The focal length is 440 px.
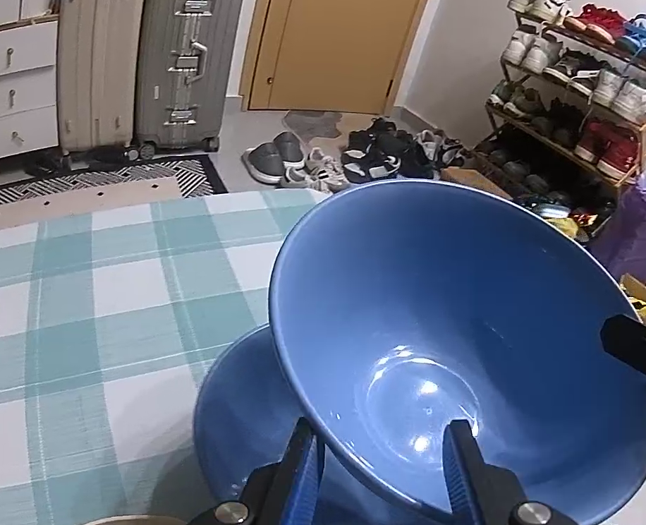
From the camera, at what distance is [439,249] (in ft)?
0.733

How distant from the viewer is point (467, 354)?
8.56 inches

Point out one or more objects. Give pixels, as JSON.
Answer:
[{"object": "checked tablecloth", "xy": [6, 313]}]

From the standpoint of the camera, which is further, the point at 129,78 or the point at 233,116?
the point at 233,116

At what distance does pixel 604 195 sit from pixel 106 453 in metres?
2.056

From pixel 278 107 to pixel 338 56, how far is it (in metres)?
0.545

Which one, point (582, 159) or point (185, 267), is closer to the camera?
point (185, 267)

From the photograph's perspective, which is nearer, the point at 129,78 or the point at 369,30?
the point at 129,78

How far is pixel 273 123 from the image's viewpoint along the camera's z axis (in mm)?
2640

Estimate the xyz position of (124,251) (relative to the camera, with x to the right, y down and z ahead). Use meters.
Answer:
(-0.290, -0.023, 0.584)

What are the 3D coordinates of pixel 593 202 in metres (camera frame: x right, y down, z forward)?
(1.219, -0.314, 1.691)

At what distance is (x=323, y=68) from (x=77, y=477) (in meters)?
2.915

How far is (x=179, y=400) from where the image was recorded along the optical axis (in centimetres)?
41.5

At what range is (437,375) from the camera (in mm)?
213

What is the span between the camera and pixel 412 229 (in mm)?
218

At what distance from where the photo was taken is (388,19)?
270.0 centimetres

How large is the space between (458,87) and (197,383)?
9.325 feet

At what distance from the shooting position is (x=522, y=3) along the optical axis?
5.566 feet
